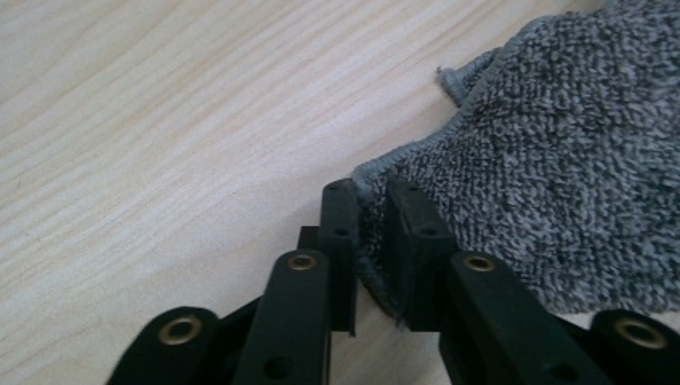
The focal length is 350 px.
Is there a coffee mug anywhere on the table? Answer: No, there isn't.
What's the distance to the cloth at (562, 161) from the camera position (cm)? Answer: 8.1 centimetres
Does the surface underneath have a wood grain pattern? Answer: Yes, the pale surface shows a wood grain pattern.
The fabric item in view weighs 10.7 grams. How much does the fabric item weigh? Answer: The fabric item weighs 10.7 grams.
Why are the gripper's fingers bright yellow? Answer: The gripper's fingers are actually black, not bright yellow.
